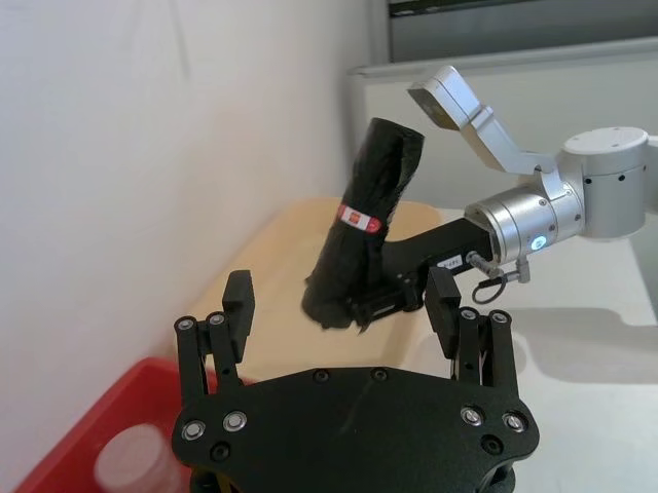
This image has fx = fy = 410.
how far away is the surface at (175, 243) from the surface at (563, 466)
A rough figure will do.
Roughly 438 mm in a straight line.
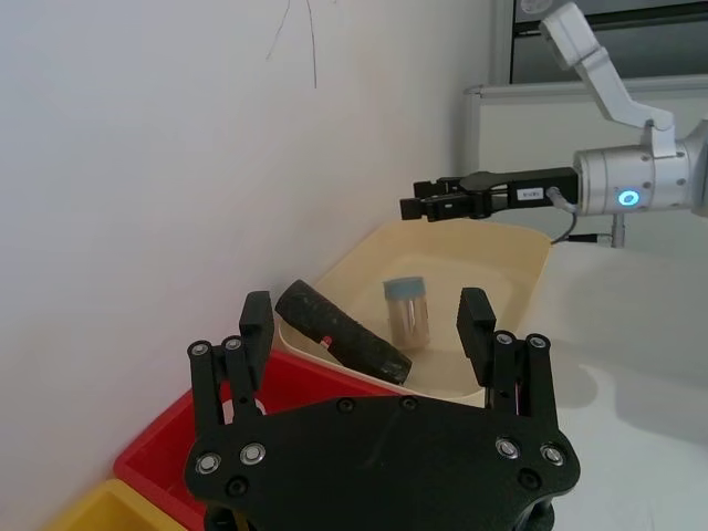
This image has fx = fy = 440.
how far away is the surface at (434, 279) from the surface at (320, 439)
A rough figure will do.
Roughly 604 mm in a straight line.
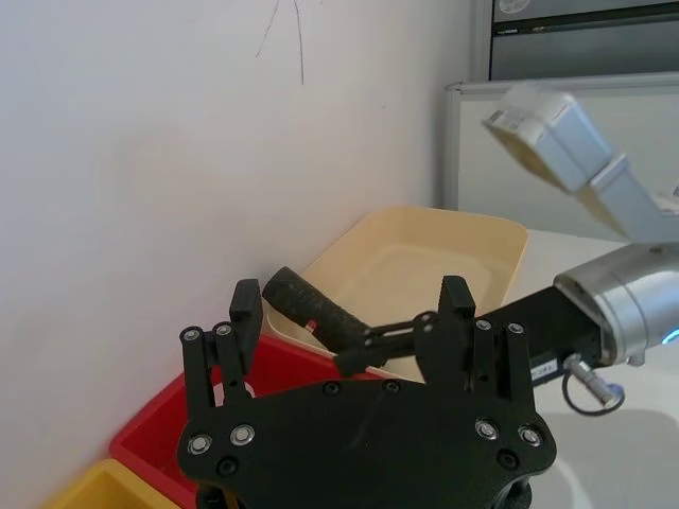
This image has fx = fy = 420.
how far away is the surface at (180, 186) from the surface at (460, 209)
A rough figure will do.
Roughly 745 mm in a straight line.
